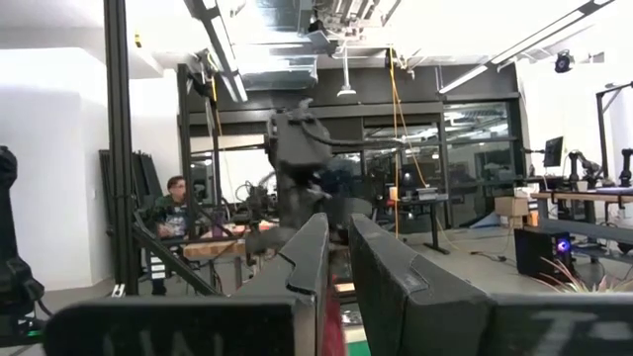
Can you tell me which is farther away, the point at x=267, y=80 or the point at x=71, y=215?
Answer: The point at x=267, y=80 is the farther one.
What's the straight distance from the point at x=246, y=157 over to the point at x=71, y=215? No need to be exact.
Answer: 7 ft
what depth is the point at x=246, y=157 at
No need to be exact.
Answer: It's about 16 ft away.
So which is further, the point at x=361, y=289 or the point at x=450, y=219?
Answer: The point at x=450, y=219 sits farther back.
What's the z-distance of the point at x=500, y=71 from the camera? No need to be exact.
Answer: It's 17 ft away.
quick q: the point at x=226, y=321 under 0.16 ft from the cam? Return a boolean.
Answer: True
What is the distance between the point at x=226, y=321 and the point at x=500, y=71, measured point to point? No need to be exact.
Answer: roughly 21 ft
